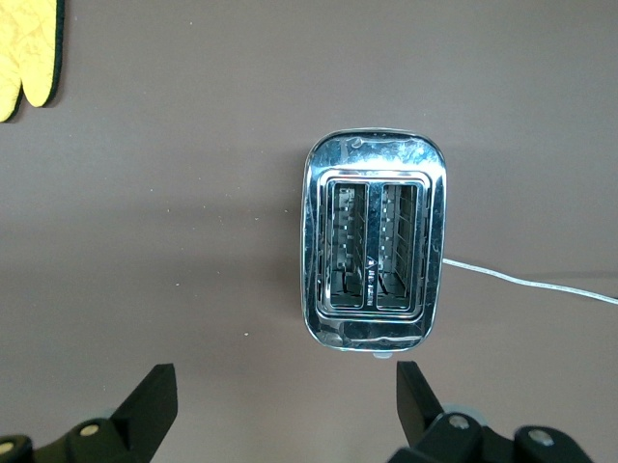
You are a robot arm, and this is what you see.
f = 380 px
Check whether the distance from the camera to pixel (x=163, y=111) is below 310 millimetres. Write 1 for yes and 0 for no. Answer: 0
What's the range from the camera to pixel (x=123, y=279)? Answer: ~617 millimetres.
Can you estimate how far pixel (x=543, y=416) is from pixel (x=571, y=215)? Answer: ~335 millimetres.
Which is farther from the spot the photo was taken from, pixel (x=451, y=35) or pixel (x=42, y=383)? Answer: Pixel (x=42, y=383).
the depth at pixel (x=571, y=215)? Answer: ~558 millimetres.
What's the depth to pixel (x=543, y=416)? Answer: ~613 millimetres.
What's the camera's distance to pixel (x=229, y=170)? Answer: ~581 millimetres.
